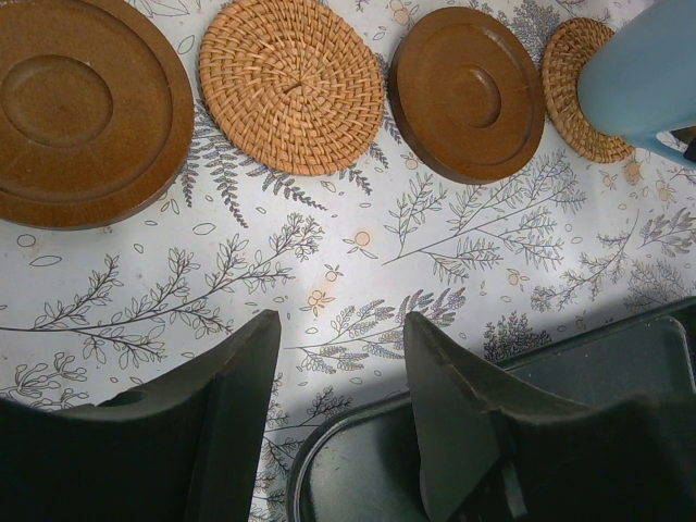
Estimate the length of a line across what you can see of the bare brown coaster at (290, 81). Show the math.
Physical span ≈ 9.7 cm
Edges: (201, 87), (382, 87)
Span in the image = 382 - 201 = 181 px
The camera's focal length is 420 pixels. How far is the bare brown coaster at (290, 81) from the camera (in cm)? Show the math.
Depth = focal length * physical span / span in the image = 420 * 9.7 / 181 = 22.5 cm
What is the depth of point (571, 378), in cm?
28.2
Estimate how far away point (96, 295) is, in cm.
18.5
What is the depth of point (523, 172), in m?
0.280
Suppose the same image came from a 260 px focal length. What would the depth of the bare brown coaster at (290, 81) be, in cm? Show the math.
Depth = focal length * physical span / span in the image = 260 * 9.7 / 181 = 13.9 cm
